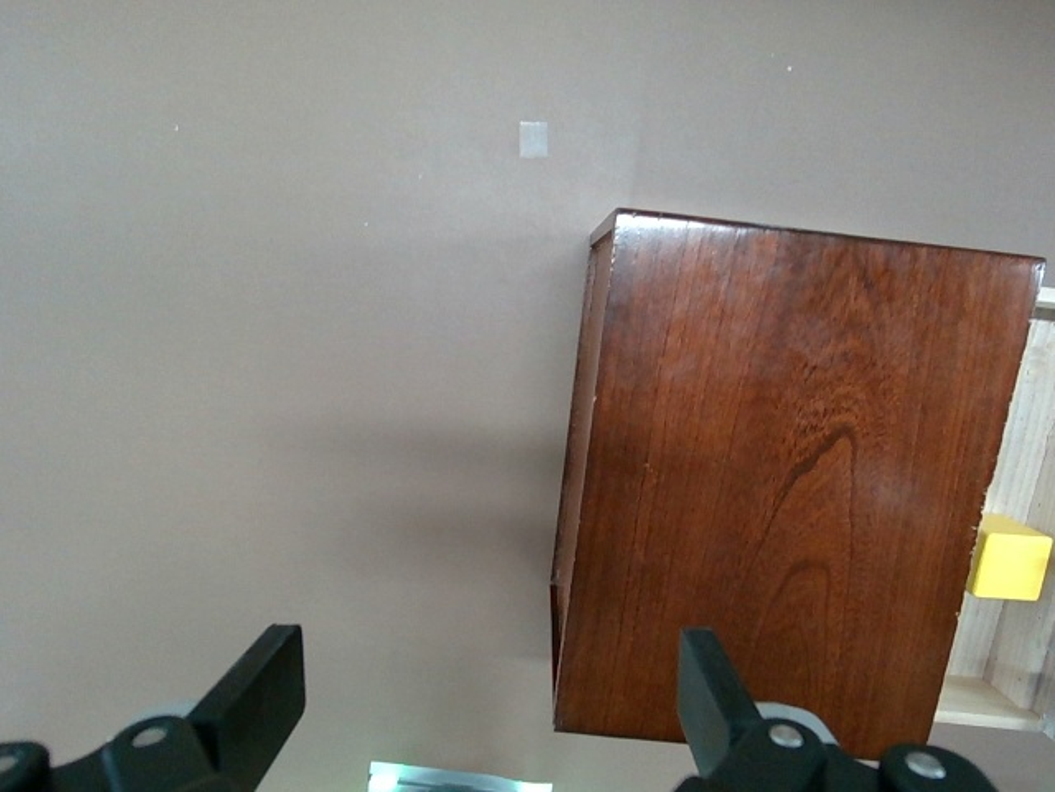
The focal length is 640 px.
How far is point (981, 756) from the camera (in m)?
0.661
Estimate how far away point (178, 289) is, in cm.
58.4
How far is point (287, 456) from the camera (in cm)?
61.1
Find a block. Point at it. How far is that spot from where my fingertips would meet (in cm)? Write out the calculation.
Where the fingertips would meet: at (492, 644), depth ≈ 16.4 cm
Block: at (1012, 553), depth ≈ 44.9 cm
Forward = object depth − fingertip depth = 44.9 − 16.4 = 28.5 cm
Right of the fingertips ≈ 35.1 cm
Down from the fingertips ≈ 4.4 cm
Straight-line distance = √(forward² + right² + down²) = √(28.5² + 35.1² + 4.4²) = 45.4 cm
